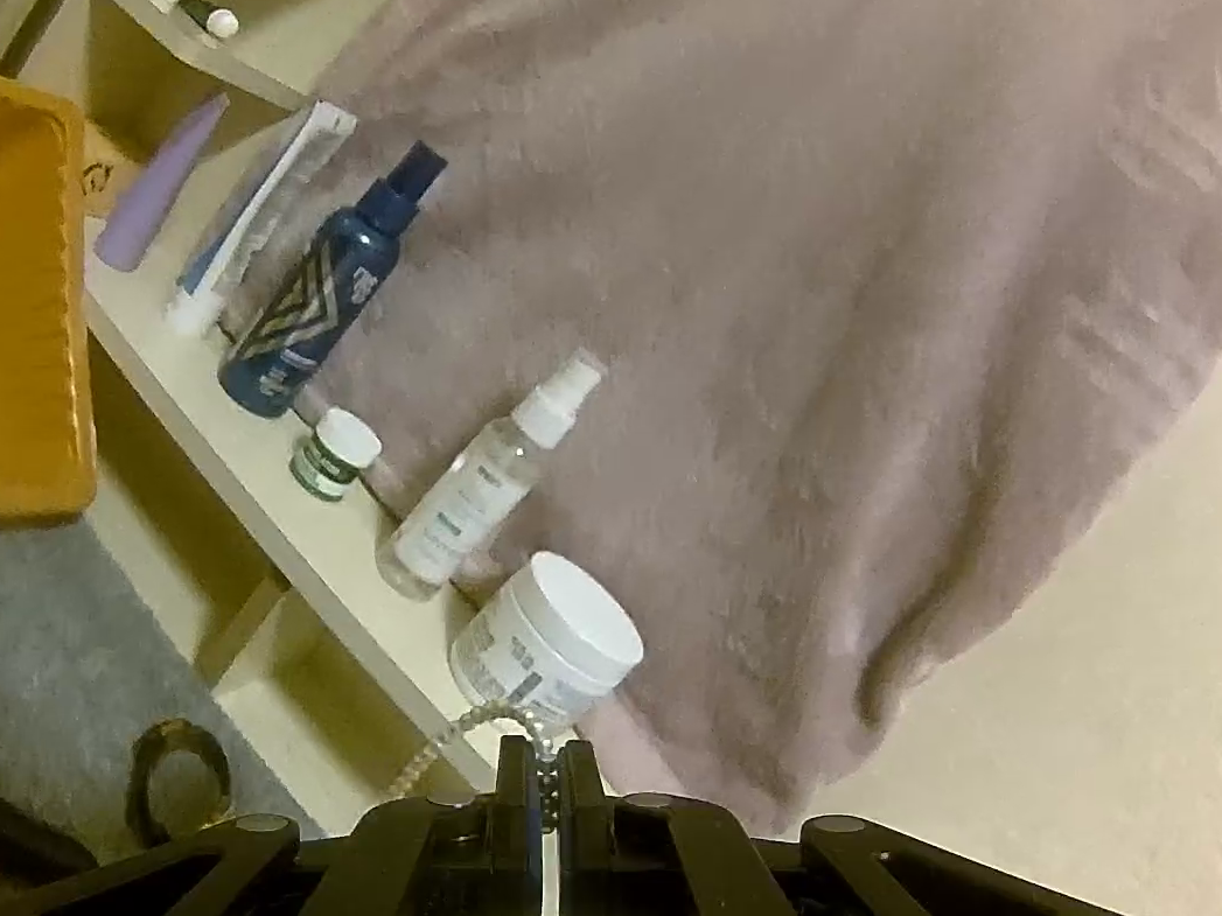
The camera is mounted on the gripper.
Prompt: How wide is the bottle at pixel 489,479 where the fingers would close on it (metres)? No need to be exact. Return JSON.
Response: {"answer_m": 0.03}

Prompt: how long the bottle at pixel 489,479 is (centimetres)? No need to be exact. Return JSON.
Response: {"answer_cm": 13}

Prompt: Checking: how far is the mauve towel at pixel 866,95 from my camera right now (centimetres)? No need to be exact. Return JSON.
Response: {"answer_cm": 33}

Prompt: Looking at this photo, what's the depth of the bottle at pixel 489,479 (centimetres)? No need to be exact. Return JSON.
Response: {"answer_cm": 36}

